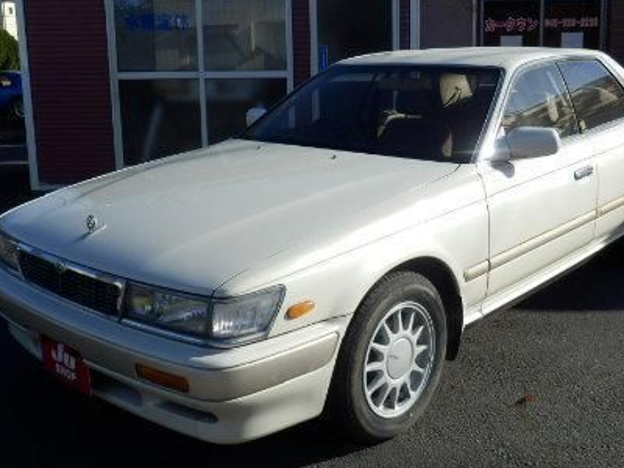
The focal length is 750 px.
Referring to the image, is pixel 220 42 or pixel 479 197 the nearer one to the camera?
pixel 479 197

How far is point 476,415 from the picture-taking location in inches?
132

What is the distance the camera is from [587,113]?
172 inches

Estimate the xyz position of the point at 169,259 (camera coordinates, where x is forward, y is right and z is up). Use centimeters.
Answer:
(269, -51, -9)

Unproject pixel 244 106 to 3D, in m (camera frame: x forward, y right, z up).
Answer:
(8.48, -0.77, 1.45)

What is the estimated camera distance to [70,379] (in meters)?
2.96

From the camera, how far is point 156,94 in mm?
8518

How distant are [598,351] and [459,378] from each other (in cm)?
83

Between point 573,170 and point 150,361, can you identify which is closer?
point 150,361

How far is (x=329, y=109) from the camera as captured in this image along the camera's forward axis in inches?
167

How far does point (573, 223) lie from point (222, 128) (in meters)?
5.28

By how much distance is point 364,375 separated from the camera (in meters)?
2.91

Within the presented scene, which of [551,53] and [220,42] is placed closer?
[551,53]

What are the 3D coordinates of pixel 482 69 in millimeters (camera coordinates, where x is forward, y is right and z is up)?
(3899, 909, 875)

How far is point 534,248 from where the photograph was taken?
3.75 meters

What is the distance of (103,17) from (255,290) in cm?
661

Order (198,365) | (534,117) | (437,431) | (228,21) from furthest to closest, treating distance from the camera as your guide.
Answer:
(228,21), (534,117), (437,431), (198,365)

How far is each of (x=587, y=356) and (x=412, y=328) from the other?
4.28 feet

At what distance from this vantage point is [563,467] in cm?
293

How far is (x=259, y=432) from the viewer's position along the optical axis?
8.69 ft

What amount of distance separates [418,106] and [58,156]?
5.81 meters

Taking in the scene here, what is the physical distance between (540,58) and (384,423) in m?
2.29

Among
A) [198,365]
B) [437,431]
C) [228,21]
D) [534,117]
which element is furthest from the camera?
[228,21]
